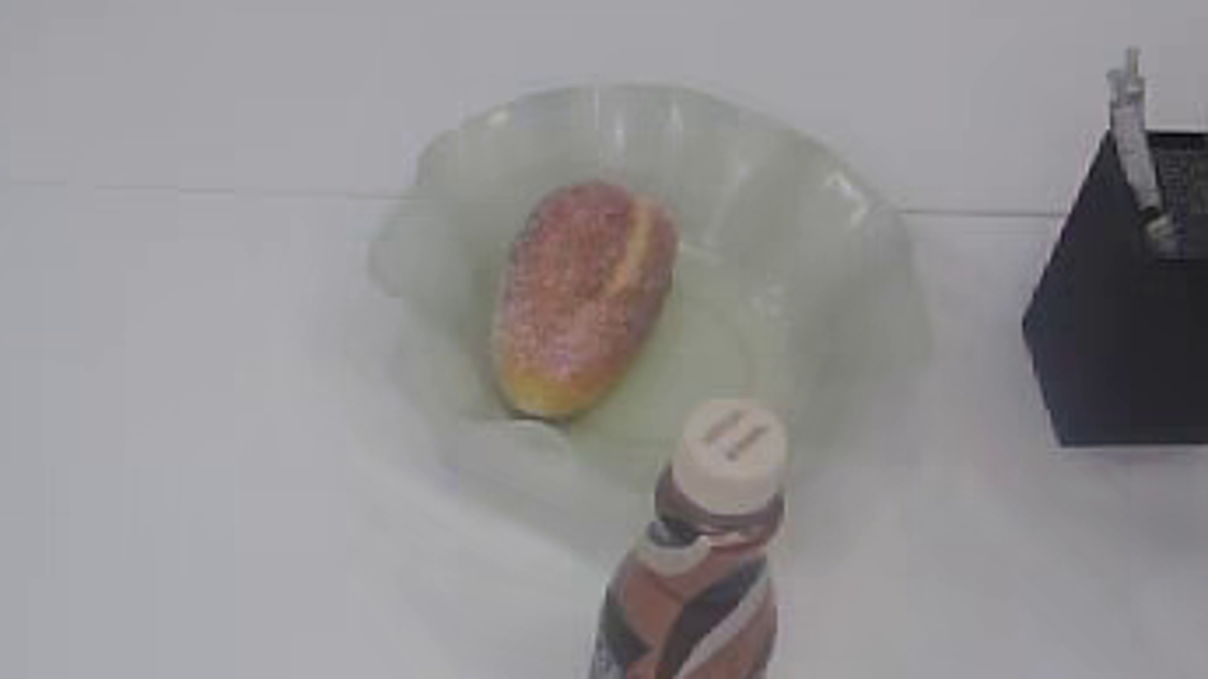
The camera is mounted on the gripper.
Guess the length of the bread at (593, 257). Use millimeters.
98
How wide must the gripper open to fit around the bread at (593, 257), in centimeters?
5.9
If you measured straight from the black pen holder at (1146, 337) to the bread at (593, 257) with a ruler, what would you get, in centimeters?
21.5
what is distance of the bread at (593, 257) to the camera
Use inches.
26.0
